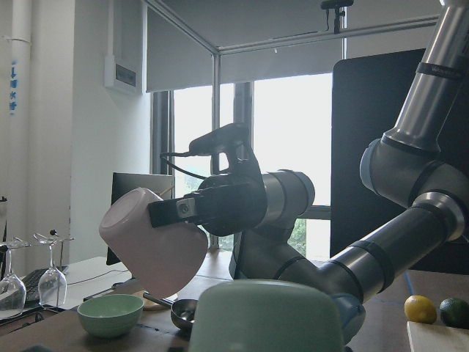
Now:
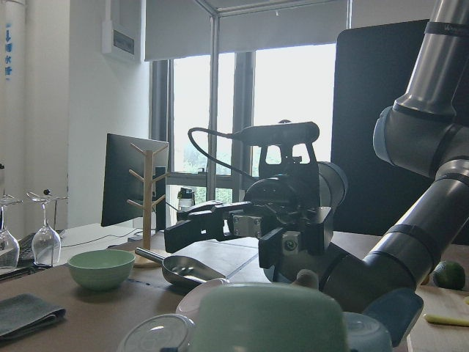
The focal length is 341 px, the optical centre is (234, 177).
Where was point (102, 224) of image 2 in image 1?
[108, 263]
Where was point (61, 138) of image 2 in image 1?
[64, 171]
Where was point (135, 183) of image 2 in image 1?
hidden
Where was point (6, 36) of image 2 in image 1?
[12, 73]
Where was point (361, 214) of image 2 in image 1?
hidden
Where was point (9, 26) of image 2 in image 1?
[14, 63]
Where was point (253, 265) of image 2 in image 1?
hidden
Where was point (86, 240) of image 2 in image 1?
[90, 276]
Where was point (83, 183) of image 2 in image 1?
[85, 215]
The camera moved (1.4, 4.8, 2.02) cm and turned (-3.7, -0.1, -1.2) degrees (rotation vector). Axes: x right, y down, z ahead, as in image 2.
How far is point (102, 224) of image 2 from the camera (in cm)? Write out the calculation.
Same point in image 1: (108, 263)
Lens distortion: small
Corrected for the turn = (108, 263) rotated by (3.7, 0.1, 1.2) degrees = (109, 237)
Disparity in y = 237 - 224 = 13 px
Pixels from centre = 237 - 177 = 60 px
Depth = (focal length · move down - pixels from centre · move ahead) / disparity = (341 · 4.8 - 60 · 2.02) / 13 = (1636.8 - 121.2) / 13 = 1515.6 / 13 = 116.6 cm
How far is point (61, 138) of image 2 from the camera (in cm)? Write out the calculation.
Same point in image 1: (64, 171)
Lens distortion: small
Corrected for the turn = (64, 171) rotated by (3.7, 0.1, 1.2) degrees = (65, 145)
Disparity in y = 145 - 138 = 7 px, too small to triangulate
Depth ≈ 240.3 cm
